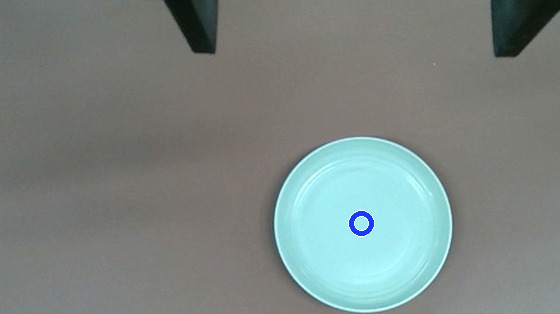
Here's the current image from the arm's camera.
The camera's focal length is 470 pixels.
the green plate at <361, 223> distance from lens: 54.6 centimetres
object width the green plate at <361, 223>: 20.1 centimetres
